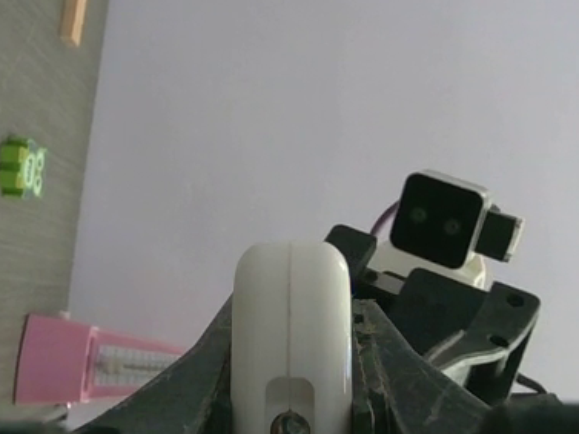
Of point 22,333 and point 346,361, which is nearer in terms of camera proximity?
point 346,361

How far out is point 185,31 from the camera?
3.055 ft

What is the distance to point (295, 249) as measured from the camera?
0.096m

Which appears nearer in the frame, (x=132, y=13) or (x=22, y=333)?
(x=22, y=333)

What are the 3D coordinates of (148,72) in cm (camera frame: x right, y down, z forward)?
(-19.3, -19.8, 91.8)

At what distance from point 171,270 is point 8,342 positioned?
0.263 m

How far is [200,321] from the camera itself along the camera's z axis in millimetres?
880

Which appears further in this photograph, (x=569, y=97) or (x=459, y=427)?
(x=569, y=97)

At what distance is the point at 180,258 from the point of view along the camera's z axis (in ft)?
2.914

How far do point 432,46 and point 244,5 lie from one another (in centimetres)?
27.4

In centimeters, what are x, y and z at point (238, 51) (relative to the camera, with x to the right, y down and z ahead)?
(-7.0, -23.2, 93.3)

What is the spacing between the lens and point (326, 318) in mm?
91

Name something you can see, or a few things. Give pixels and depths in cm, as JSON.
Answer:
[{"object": "white remote", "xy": [292, 313], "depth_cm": 9.2}]

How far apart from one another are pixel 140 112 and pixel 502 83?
515mm

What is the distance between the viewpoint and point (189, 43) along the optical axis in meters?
0.929

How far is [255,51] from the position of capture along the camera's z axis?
3.067 feet

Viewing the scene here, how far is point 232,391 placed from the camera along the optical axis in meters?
0.091

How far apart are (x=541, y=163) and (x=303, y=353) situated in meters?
0.923
